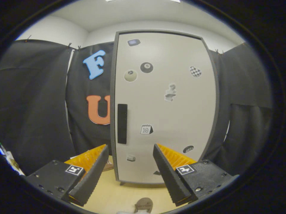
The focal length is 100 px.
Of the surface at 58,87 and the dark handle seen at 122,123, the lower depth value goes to the dark handle seen at 122,123.
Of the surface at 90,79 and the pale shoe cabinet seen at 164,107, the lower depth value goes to the pale shoe cabinet seen at 164,107.
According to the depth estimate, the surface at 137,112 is 31.9cm from the camera.
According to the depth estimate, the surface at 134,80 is 31.1cm from the camera.
